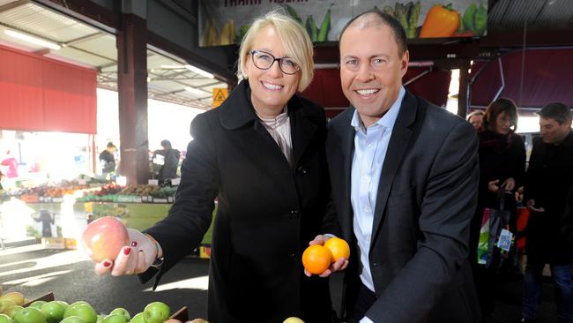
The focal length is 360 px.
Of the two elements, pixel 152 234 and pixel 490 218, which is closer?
pixel 152 234

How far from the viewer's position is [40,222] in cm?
562

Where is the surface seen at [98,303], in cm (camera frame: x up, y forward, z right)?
(-143, 368, -190)

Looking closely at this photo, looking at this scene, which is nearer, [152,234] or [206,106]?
[152,234]

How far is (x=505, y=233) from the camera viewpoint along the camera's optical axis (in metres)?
3.25

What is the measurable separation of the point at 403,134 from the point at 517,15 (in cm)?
820

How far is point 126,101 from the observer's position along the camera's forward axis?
18.2 ft

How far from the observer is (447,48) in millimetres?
7523

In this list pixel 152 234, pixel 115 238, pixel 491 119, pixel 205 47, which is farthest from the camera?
pixel 205 47

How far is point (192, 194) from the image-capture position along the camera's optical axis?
1342 millimetres

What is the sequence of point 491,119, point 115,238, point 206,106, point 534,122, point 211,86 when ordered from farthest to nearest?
point 206,106 > point 211,86 > point 534,122 > point 491,119 > point 115,238

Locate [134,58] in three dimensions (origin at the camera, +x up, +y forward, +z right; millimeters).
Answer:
(1526, 5406, -2260)

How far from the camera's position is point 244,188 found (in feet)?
4.75

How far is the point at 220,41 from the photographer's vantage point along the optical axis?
6.96 metres

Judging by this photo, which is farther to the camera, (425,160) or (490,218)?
(490,218)

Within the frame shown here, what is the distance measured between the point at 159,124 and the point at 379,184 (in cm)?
2383

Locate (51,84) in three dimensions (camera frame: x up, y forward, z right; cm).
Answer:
(190, 897, -579)

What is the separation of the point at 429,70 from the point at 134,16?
6.56 metres

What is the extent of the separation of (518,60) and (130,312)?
9.13 m

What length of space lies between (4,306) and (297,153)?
1.23 meters

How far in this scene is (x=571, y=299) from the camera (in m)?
2.89

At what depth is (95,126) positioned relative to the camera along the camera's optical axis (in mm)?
11008
